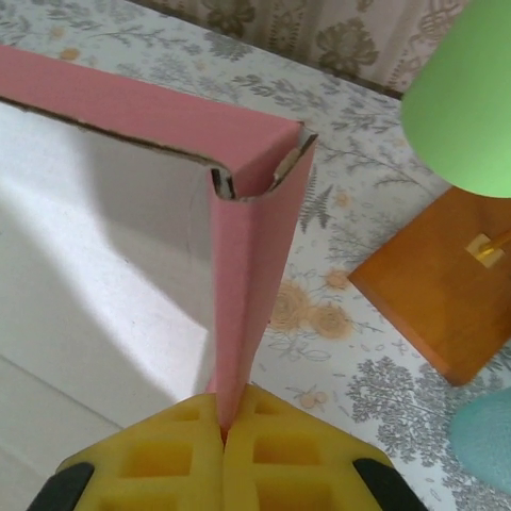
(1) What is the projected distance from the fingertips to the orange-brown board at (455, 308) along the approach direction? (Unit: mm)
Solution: 216 mm
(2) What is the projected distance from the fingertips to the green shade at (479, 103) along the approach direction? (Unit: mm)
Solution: 111 mm
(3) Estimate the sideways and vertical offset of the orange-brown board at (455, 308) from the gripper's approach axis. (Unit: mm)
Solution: 196 mm to the right / 110 mm down
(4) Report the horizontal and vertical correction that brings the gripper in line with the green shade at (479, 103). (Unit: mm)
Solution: 109 mm to the right / 57 mm up
